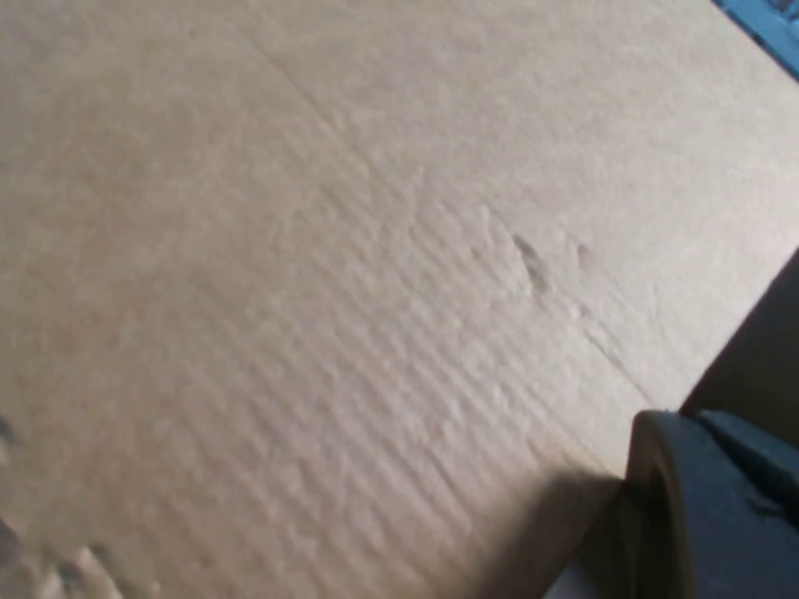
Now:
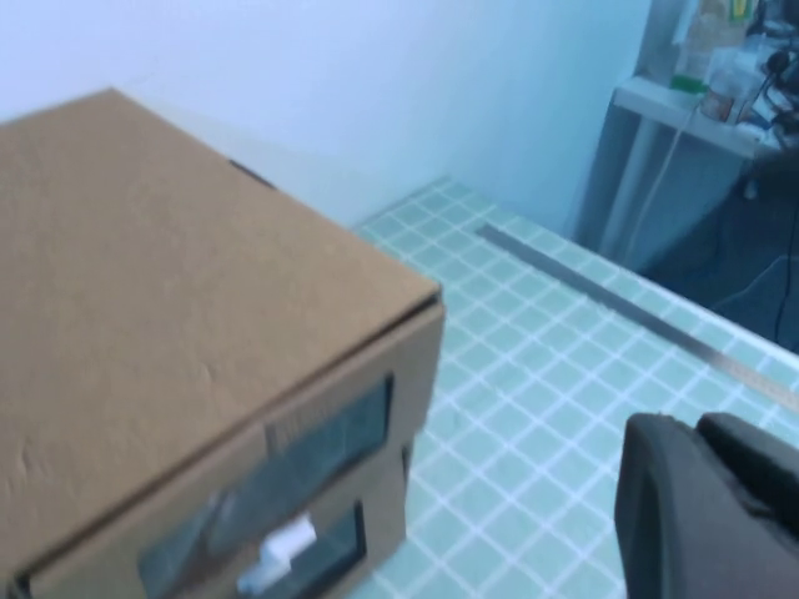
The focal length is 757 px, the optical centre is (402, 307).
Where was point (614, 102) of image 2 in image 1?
out of view
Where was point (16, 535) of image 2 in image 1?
out of view
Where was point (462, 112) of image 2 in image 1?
out of view
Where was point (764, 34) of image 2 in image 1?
out of view
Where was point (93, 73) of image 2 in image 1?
out of view
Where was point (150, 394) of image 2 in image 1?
[351, 373]
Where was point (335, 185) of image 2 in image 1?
out of view
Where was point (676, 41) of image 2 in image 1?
out of view
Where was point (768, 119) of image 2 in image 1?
out of view
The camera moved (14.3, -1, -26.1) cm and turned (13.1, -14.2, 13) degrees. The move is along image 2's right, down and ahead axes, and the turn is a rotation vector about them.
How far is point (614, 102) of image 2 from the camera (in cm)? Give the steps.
Match in image 1: out of view, so can't triangulate
Depth ≈ 128.5 cm
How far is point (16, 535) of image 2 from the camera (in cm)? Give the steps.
Match in image 1: out of view, so can't triangulate
Depth ≈ 30.4 cm
